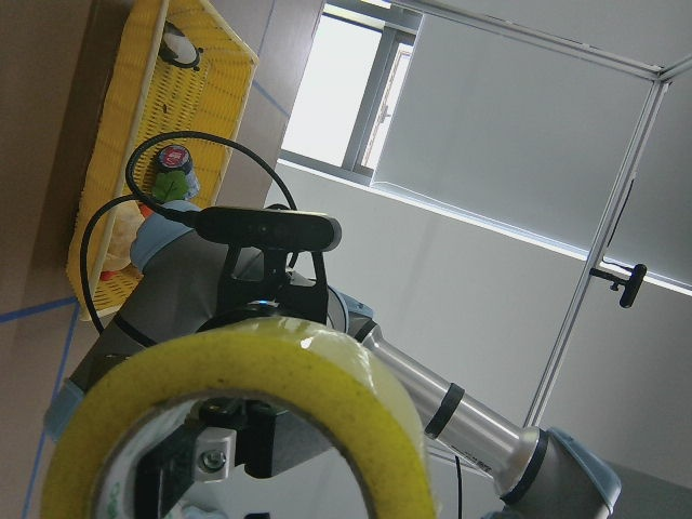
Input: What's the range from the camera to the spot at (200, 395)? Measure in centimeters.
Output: approximately 13.8 cm
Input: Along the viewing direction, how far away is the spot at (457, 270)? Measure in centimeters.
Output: approximately 231.6 cm
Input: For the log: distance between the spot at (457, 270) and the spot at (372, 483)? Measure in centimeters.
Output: approximately 224.3 cm
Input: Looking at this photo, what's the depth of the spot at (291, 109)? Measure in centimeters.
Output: approximately 136.8 cm
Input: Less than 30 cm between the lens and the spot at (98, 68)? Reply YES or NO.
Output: NO
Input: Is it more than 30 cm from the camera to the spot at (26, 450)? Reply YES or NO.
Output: YES
